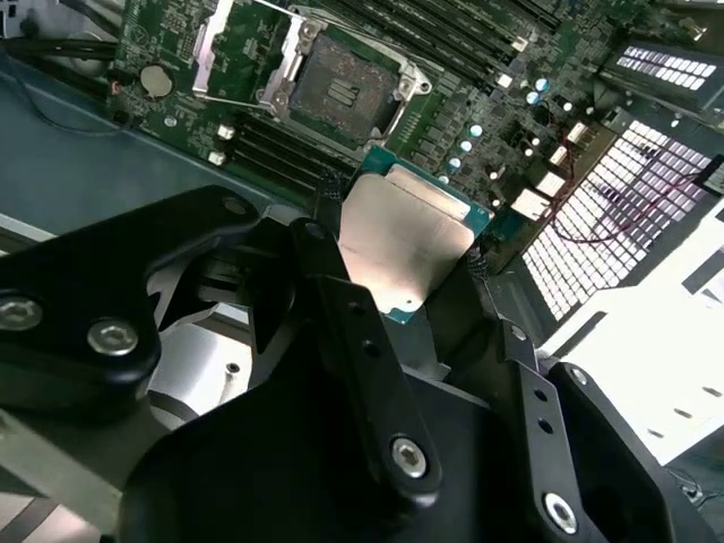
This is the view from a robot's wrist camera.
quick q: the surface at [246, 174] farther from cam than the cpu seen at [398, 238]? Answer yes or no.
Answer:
yes
